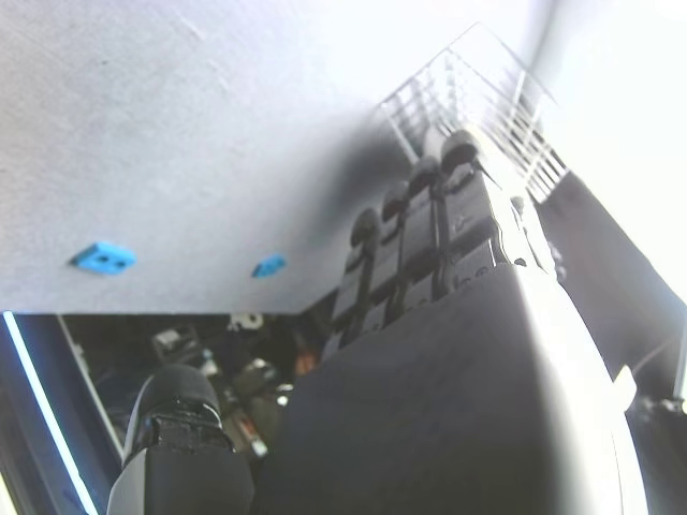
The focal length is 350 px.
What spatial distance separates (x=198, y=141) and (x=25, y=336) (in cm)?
45.2

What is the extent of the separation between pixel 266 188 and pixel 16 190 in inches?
7.75

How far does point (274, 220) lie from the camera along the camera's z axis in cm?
43.1

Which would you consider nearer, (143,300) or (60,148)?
(60,148)

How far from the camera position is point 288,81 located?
0.875 feet

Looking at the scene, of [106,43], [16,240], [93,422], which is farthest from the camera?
[93,422]

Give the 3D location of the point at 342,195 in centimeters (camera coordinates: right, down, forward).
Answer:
(-3.4, -10.8, 48.4)

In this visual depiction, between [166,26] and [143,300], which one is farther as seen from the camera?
[143,300]

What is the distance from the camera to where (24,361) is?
1.516 ft

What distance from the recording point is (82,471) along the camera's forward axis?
45.5 centimetres

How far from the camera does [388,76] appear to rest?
0.33 m

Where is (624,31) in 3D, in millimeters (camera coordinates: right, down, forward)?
(271, -257, 365)

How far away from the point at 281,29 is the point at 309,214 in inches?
10.27

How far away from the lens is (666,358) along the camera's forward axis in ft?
1.85

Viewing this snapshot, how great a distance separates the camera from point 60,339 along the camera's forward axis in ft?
1.75

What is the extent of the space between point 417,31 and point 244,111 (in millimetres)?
165

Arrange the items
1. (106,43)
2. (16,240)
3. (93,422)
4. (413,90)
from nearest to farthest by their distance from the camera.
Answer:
(106,43) < (16,240) < (413,90) < (93,422)

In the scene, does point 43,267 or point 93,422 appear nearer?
point 43,267

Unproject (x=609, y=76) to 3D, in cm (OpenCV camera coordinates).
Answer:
(28.7, -23.5, 41.4)

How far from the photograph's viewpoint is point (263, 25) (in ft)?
0.71

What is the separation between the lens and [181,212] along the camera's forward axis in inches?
12.59

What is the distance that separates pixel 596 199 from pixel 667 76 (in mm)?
214

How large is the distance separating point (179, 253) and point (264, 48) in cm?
22.8
